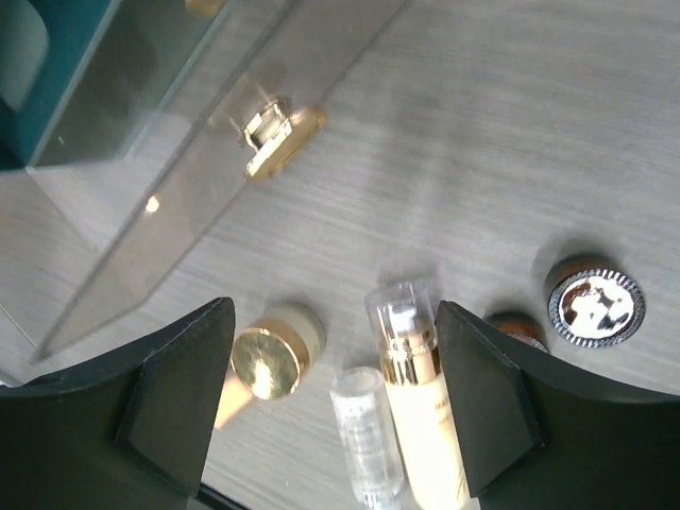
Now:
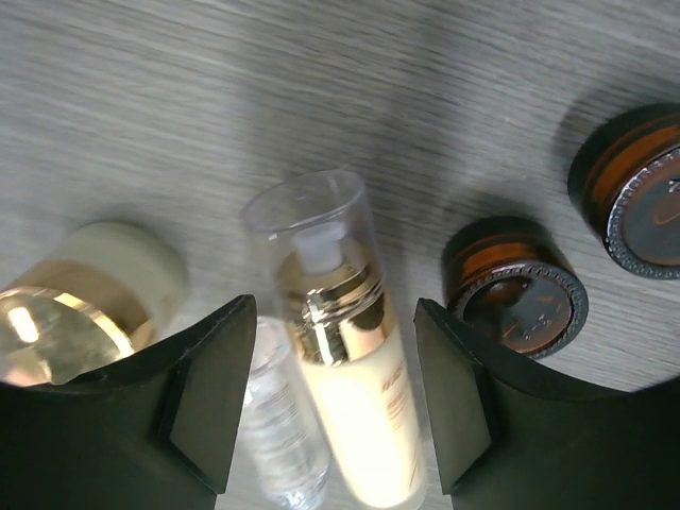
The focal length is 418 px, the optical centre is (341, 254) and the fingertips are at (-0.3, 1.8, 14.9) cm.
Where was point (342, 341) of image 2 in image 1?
[412, 370]
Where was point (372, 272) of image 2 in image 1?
[430, 334]
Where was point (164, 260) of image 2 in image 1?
[316, 327]
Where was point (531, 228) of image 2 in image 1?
[526, 319]
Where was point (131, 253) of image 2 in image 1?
[301, 320]
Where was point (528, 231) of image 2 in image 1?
[524, 320]
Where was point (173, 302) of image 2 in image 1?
[318, 351]
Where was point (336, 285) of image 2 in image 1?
[410, 338]
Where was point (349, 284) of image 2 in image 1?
[417, 338]
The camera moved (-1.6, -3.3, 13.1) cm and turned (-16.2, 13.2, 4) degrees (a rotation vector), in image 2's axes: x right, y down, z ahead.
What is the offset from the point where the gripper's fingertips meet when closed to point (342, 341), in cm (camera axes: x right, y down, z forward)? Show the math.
In image 1: (412, 370)
Lens distortion: small
Corrected for the turn = (412, 370) rotated by (16.2, -13.2, -4) degrees = (317, 246)
Parallax in y = 246 - 341 = -95 px
Pixels from centre = 246 - 254 = -8 px
Depth = (focal length * move down - pixels from centre * move ahead) / parallax = (418 * (-3.3) - (-8) * 13.1) / (-95) = (-1379.4 - (-104.8)) / (-95) = -1274.6 / (-95) = 13.4 cm
Right of the camera = (x - centre x) * depth / focal length = (342 - 341) * 13.4 / 418 = 0.0 cm
Down from the camera = (y - centre y) * depth / focal length = (341 - 254) * 13.4 / 418 = 2.8 cm
Offset = (right, down, depth) - fingertips = (0.0, 2.8, 13.4) - (-0.3, 1.8, 14.9) = (0.3, 1.0, -1.5) cm
Would the fingertips close on that exact spot? yes
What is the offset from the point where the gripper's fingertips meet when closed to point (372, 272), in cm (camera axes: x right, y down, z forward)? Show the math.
In image 1: (430, 334)
Lens distortion: small
Corrected for the turn = (430, 334) rotated by (16.2, -13.2, -4) degrees = (332, 211)
Parallax in y = 211 - 272 = -61 px
Pixels from centre = 211 - 254 = -43 px
Depth = (focal length * move down - pixels from centre * move ahead) / parallax = (418 * (-3.3) - (-43) * 13.1) / (-61) = (-1379.4 - (-563.3)) / (-61) = -816.1 / (-61) = 13.4 cm
Right of the camera = (x - centre x) * depth / focal length = (372 - 341) * 13.4 / 418 = 1.0 cm
Down from the camera = (y - centre y) * depth / focal length = (272 - 254) * 13.4 / 418 = 0.6 cm
Offset = (right, down, depth) - fingertips = (1.0, 0.6, 13.4) - (-0.3, 1.8, 14.9) = (1.3, -1.2, -1.5) cm
Would the fingertips close on that exact spot? no
